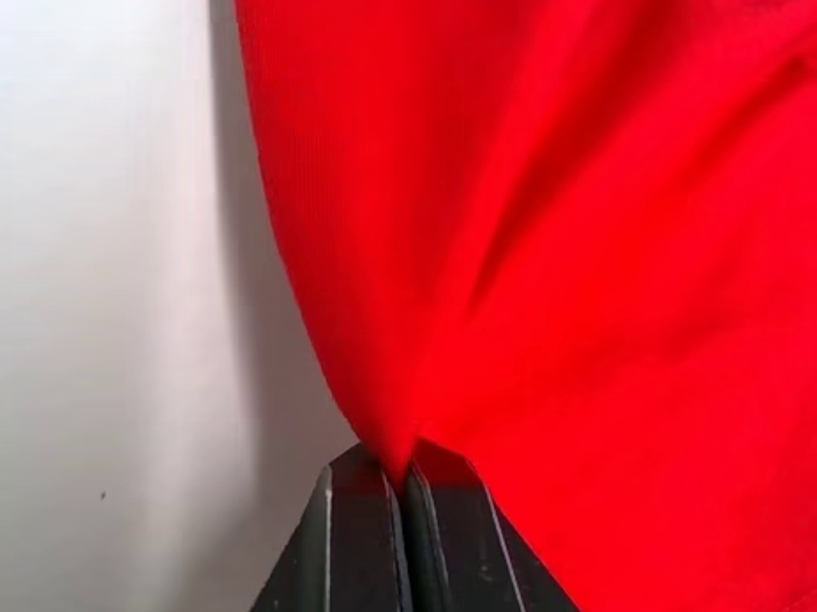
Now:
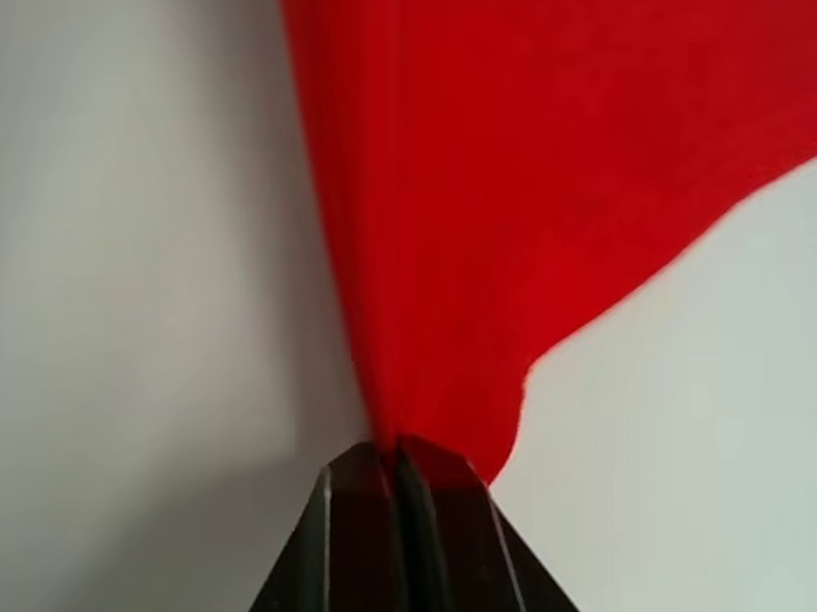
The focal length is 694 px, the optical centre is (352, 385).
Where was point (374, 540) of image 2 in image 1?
on the gripper
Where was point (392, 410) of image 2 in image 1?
moved
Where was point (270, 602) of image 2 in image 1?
on the gripper
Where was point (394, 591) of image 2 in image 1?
on the gripper
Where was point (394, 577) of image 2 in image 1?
on the gripper
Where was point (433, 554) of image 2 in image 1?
on the gripper
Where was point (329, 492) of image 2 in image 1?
on the gripper
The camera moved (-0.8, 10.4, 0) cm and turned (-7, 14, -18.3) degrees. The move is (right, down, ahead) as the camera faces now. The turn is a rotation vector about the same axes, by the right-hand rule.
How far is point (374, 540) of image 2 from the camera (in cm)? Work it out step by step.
Match in image 1: it moves with the camera, so can't triangulate
Depth by eye ≈ 6.8 cm
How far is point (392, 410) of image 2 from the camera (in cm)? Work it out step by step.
Match in image 1: it moved, so can't triangulate
Depth by eye ≈ 9.4 cm
